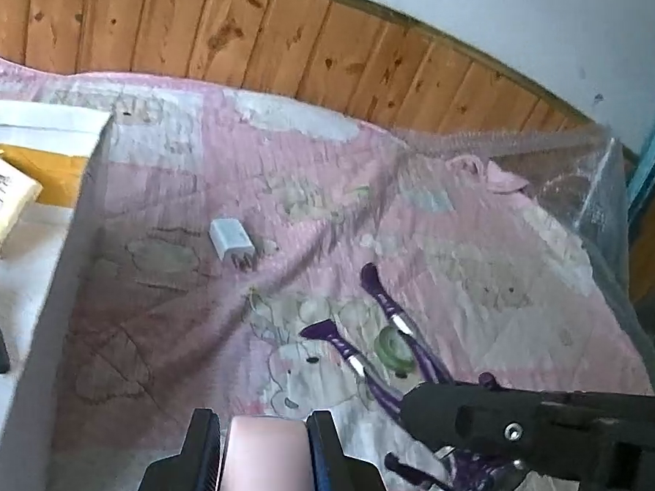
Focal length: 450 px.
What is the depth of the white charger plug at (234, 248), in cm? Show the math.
Real size ≈ 5.7 cm
Edges: (219, 217), (245, 269)
Size in the image = √((245 − 219)² + (269 − 217)²) = 58 px
Depth = focal length × real size / size in the image = 450 × 5.7 / 58 = 44.2 cm
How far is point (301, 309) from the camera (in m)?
0.412
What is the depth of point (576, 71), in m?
0.653
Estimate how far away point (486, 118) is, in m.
0.740
